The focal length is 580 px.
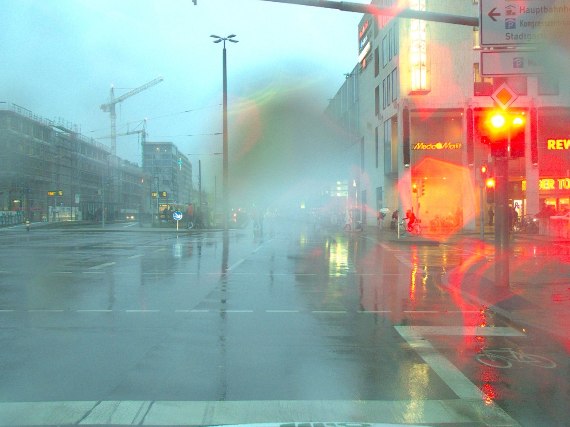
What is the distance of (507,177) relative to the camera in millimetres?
51693

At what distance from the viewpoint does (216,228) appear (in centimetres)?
4641

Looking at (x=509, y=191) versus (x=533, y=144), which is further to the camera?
(x=509, y=191)

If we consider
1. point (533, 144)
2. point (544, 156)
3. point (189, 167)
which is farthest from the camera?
point (544, 156)

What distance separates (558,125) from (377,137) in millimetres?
15812

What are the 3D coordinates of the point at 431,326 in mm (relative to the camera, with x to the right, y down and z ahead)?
(1921, 1413, 7531)

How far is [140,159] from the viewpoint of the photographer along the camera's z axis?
39440mm

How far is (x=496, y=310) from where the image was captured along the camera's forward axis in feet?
28.8

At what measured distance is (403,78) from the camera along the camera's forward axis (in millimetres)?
11613

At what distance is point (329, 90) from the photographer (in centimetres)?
5640

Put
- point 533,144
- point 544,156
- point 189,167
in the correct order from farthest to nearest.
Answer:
1. point 544,156
2. point 533,144
3. point 189,167

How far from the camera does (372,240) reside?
57116mm

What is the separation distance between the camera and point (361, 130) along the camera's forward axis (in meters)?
62.5

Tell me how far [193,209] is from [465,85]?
30.5 m

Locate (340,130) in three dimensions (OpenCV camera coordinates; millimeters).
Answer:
(5484, -7910, 56986)

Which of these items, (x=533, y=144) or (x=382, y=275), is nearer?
(x=533, y=144)

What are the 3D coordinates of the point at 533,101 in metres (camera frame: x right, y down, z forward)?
(19.77, -8.47, 45.33)

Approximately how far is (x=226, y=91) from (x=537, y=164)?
1000 inches

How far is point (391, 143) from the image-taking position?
161 feet

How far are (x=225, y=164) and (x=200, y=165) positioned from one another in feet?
20.5

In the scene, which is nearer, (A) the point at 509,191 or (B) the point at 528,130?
(B) the point at 528,130

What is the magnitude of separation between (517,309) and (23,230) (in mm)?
40104

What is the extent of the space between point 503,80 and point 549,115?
138ft
